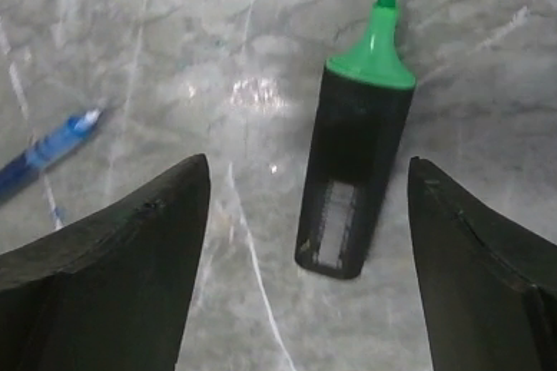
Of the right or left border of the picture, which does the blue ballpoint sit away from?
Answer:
right
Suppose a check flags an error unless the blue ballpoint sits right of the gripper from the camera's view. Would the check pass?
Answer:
no
